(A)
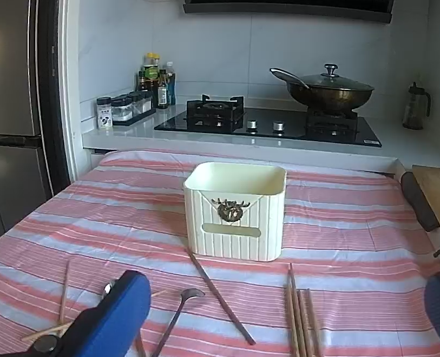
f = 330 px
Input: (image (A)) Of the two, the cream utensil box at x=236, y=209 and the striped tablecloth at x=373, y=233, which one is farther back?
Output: The striped tablecloth.
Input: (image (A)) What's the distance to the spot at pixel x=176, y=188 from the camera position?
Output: About 81.9 cm.
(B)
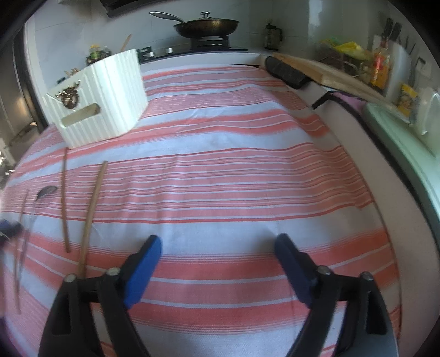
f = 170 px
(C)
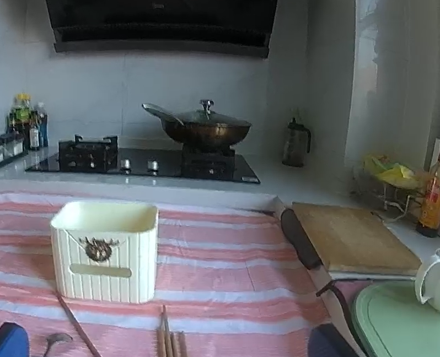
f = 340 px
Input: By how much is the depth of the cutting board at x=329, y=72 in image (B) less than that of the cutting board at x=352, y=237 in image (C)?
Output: 42.7 cm.
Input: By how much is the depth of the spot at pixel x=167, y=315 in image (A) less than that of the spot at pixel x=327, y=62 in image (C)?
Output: 73.2 cm.
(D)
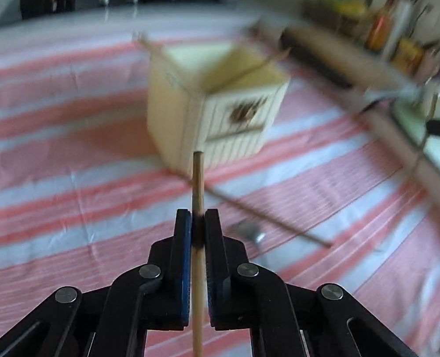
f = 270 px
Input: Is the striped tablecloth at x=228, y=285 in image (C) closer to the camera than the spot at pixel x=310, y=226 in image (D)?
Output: Nope.
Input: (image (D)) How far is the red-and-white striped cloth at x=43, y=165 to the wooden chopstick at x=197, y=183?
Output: About 28.8 cm.
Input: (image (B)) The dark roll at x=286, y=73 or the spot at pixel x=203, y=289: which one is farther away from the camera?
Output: The dark roll at x=286, y=73.
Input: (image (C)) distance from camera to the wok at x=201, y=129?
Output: About 107.8 cm.
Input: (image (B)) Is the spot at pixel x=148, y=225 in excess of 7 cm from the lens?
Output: Yep.
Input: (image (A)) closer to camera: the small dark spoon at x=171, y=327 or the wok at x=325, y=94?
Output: The small dark spoon.
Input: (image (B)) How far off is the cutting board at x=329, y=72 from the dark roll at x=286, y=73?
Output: About 9.9 cm.
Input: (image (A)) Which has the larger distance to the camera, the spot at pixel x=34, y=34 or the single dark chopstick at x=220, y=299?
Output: The spot at pixel x=34, y=34.
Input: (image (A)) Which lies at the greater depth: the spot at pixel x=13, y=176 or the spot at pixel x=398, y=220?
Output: The spot at pixel x=13, y=176.
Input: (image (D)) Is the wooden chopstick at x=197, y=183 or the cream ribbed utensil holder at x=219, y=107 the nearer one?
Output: The wooden chopstick.
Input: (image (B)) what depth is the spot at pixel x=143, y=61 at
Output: About 51.0 cm.
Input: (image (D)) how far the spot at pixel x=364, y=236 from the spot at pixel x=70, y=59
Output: About 65.8 cm.
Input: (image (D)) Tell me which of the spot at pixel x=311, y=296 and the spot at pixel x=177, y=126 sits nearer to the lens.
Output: The spot at pixel x=311, y=296.
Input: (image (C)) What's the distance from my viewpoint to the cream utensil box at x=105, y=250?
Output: About 46.2 cm.
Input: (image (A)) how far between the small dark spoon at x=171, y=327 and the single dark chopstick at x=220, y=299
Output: About 8.6 cm.
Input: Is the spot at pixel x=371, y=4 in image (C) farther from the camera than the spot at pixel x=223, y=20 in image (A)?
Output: Nope.
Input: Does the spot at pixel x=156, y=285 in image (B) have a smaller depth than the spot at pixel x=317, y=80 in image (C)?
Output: Yep.
